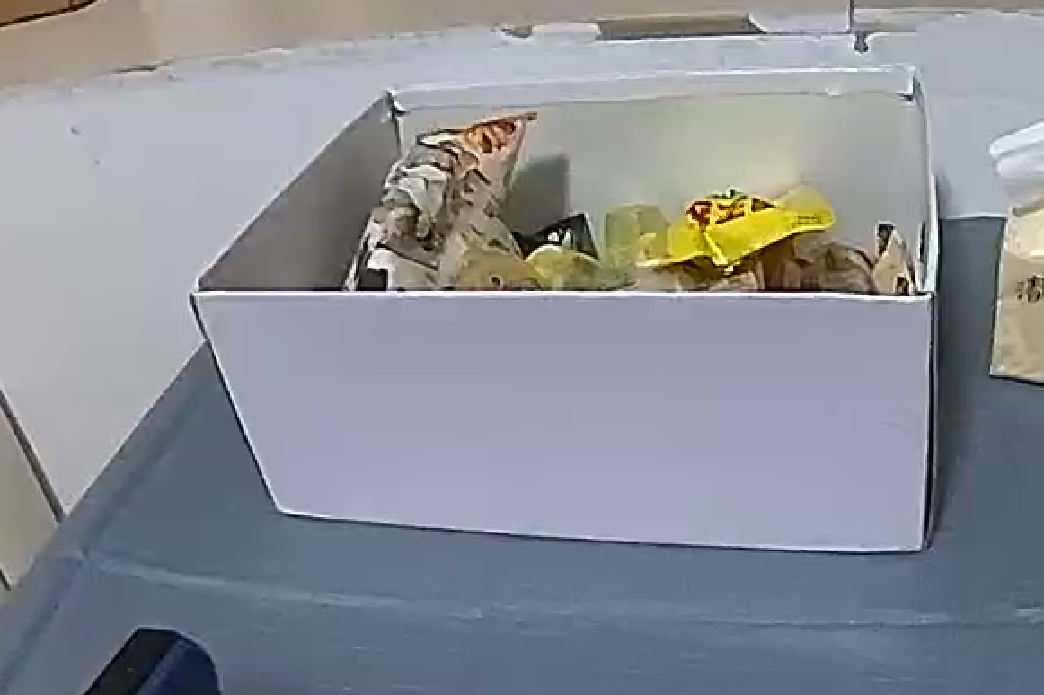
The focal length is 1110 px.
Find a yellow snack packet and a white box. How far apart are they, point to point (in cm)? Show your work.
Yellow snack packet: at (730, 227), depth: about 45.6 cm
White box: at (699, 422), depth: about 39.7 cm
Offset in the image plane: about 7.7 cm
Depth offset = 45.6 - 39.7 = 5.9 cm
Straight-line distance = sqrt(offset in the image plane^2 + depth offset^2) = sqrt(7.7^2 + 5.9^2) = 9.7 cm
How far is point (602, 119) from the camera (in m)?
0.56
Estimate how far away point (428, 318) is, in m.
0.39
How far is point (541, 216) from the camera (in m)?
0.59
